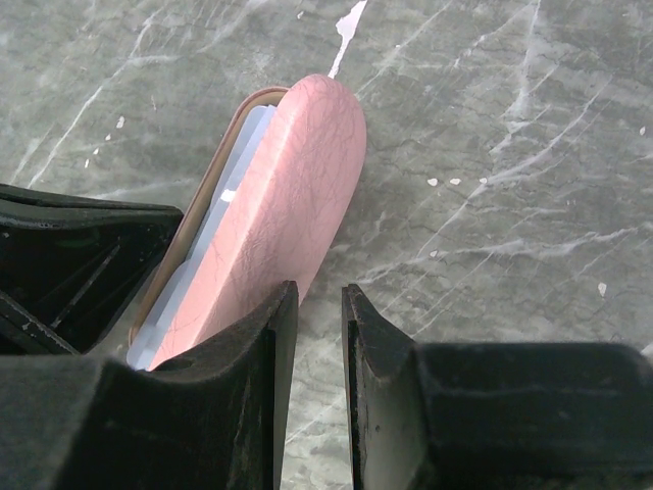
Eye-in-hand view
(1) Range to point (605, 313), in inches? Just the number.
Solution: 7.3
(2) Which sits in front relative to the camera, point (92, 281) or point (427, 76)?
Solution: point (92, 281)
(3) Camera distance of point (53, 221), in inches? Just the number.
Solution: 5.7
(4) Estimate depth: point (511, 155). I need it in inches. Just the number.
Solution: 7.6
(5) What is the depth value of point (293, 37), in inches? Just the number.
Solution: 8.2
